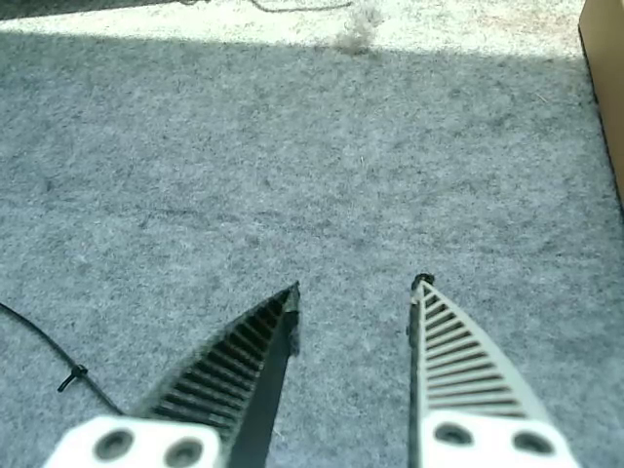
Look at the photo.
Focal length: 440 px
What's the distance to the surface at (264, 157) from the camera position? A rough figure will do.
24 centimeters
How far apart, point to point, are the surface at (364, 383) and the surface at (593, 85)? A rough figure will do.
19 centimeters
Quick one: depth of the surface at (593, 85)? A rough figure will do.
22 centimeters
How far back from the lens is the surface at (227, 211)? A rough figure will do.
23 centimeters
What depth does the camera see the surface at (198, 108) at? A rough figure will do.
26 centimeters
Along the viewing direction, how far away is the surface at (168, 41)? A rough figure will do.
29 centimeters
